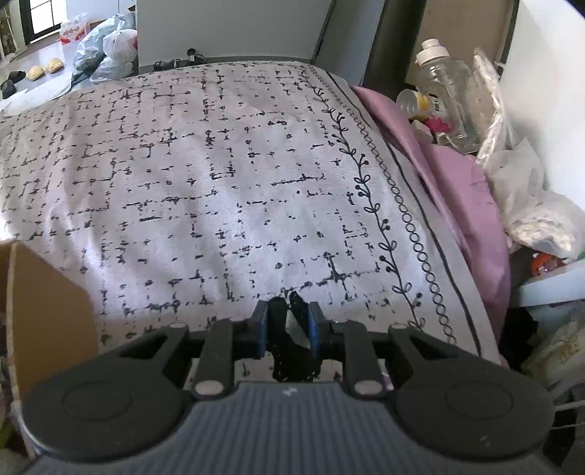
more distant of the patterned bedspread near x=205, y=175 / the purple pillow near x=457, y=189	The purple pillow.
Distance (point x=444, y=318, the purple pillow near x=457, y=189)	196 millimeters.
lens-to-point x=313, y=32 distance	1106 millimeters.
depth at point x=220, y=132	273 millimeters.
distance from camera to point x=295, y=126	285 millimeters.
